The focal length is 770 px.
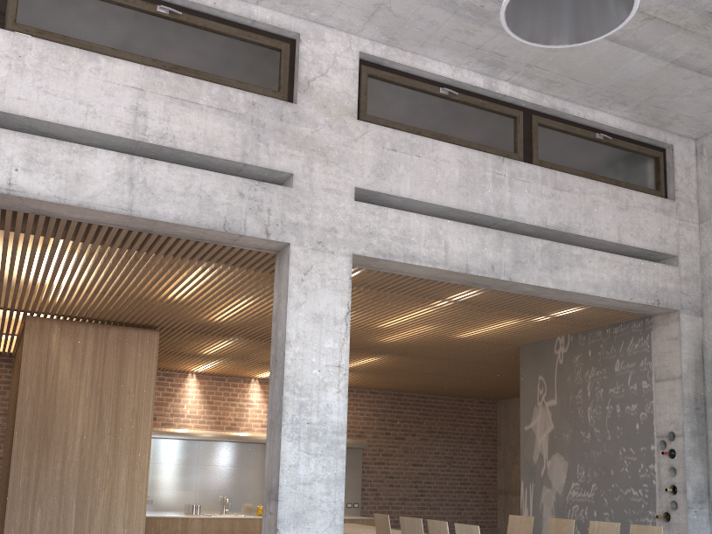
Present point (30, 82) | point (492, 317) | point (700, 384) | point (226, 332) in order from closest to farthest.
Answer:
1. point (30, 82)
2. point (700, 384)
3. point (492, 317)
4. point (226, 332)

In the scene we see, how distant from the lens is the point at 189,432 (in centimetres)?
1238

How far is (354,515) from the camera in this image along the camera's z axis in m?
13.5

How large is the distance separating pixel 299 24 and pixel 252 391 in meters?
8.47

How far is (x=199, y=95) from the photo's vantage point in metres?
5.87

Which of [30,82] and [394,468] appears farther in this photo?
[394,468]

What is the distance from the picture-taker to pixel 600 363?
8440 mm

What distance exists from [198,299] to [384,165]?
8.70 ft

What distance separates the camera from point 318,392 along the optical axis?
5.71m

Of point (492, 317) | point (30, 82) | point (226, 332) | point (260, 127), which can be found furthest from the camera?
point (226, 332)

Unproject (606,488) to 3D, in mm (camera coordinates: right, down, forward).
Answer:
(2695, 2370, 8014)

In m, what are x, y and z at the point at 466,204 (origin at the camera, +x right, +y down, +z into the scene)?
(0.96, -0.54, 6.73)

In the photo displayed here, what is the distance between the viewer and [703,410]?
24.4 ft

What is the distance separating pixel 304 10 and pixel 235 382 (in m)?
8.48

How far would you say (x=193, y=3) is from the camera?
239 inches

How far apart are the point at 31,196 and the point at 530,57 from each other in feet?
13.9

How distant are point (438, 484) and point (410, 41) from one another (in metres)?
10.3

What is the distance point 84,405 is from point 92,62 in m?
4.45

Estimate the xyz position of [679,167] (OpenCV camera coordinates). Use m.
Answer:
(3.32, -1.01, 8.04)

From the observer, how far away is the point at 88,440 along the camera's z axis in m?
8.56

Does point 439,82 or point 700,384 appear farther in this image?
point 700,384

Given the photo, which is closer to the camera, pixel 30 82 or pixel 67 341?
pixel 30 82

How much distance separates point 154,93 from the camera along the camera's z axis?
572 cm
